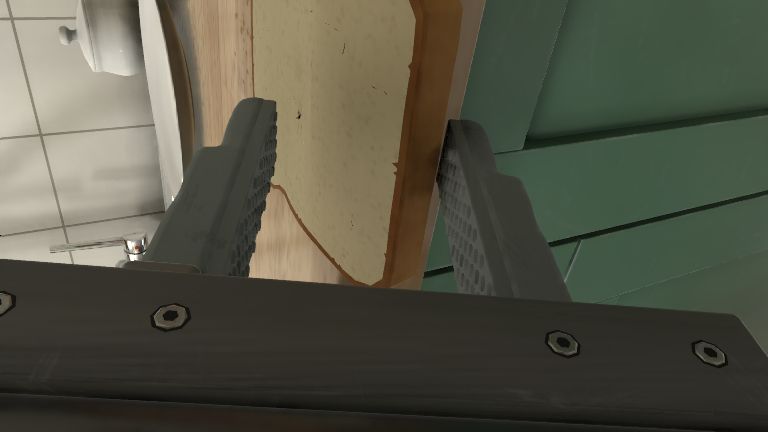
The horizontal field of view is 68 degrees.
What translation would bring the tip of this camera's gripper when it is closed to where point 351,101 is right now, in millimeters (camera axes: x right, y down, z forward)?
(-2, -10, -7)

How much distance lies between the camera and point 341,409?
0.064m

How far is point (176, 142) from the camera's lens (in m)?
0.549

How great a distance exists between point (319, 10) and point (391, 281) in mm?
80

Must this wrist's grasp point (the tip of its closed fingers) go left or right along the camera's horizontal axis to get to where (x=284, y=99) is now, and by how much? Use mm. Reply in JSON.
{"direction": "left", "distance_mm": 28}

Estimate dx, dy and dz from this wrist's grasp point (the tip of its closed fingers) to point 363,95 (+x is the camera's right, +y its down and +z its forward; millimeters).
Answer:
(1, -10, -12)

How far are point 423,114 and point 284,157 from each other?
0.085m

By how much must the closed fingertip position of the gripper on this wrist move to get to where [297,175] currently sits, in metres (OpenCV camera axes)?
(-0.024, 0.007, 0.037)

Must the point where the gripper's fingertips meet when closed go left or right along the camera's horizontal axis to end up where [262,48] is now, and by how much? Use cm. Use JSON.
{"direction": "left", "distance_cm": 3.9}

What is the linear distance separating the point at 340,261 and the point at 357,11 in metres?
0.080

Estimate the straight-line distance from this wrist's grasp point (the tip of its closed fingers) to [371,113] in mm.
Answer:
14

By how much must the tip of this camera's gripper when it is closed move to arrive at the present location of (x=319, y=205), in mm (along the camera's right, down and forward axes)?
(-14, 18, 24)

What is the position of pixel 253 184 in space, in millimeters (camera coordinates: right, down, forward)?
(-28, -7, 123)

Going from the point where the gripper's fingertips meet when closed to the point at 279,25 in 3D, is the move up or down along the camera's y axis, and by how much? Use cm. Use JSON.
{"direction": "up", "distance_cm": 4.3}

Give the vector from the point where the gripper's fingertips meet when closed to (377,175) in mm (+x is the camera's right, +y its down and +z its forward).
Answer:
(5, 11, -6)

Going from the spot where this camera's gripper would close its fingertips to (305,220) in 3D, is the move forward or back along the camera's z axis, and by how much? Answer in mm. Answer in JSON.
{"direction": "forward", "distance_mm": 37}

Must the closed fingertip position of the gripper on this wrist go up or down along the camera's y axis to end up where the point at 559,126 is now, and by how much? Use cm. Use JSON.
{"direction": "up", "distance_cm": 2.5}

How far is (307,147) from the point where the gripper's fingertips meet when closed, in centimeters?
2.9

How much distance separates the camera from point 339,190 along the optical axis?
17.3 cm

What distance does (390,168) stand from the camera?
0.495ft
